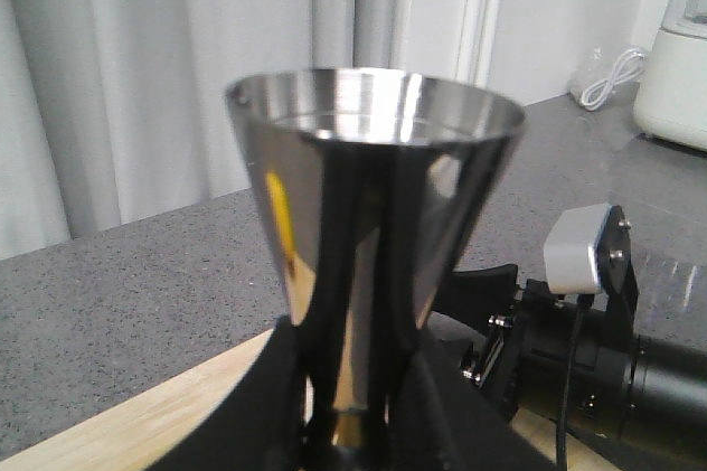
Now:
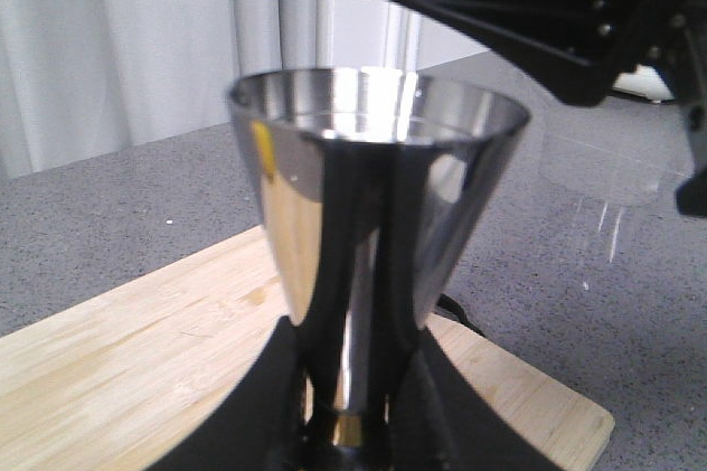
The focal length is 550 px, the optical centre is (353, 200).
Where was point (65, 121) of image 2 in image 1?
[154, 176]
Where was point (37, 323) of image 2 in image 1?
[138, 396]
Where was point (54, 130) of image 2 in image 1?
[143, 185]
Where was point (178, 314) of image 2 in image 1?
hidden
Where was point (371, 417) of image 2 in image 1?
on the gripper
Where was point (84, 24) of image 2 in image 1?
[177, 86]
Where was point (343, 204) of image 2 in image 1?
moved
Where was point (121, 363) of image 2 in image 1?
hidden
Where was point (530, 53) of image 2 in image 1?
moved
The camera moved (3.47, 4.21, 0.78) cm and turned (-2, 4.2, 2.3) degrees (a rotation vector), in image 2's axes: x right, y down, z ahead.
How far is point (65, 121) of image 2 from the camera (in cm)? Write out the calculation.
Match in image 1: (154, 176)
Lens distortion: small
Corrected for the turn = (154, 176) rotated by (2, -4.2, -2.3) degrees = (105, 165)
Disparity in y = 165 - 121 = 44 px
Pixels from centre = 165 - 200 = -35 px
Depth = (focal length * move down - pixels from centre * move ahead) / disparity = (550 * 4.21 - (-35) * 0.78) / 44 = (2315.5 - (-27.3)) / 44 = 2342.8 / 44 = 53.2 cm
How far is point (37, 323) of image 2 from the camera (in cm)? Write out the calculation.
Match in image 1: (138, 396)
Lens distortion: small
Corrected for the turn = (138, 396) rotated by (2, -4.2, -2.3) degrees = (101, 390)
Disparity in y = 390 - 323 = 67 px
Pixels from centre = 390 - 200 = 190 px
Depth = (focal length * move down - pixels from centre * move ahead) / disparity = (550 * 4.21 - 190 * 0.78) / 67 = (2315.5 - 148.2) / 67 = 2167.3 / 67 = 32.3 cm
